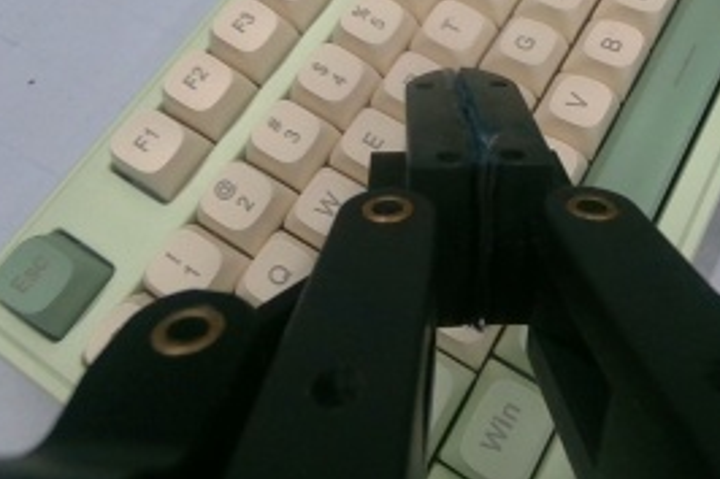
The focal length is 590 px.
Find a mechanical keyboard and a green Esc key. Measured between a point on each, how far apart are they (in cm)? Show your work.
Mechanical keyboard: pixel (258, 150), depth ≈ 13.8 cm
Green Esc key: pixel (52, 282), depth ≈ 12.7 cm
Gap in the image plane ≈ 5.1 cm
Depth gap = 13.8 − 12.7 = 1.1 cm
Straight-line distance = √(gap in the image plane² + depth gap²) = √(5.1² + 1.1²) = 5.2 cm
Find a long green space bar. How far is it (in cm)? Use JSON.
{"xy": [699, 36], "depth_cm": 14.7}
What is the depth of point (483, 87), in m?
0.111
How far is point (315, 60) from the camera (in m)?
0.147
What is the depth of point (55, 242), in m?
0.132
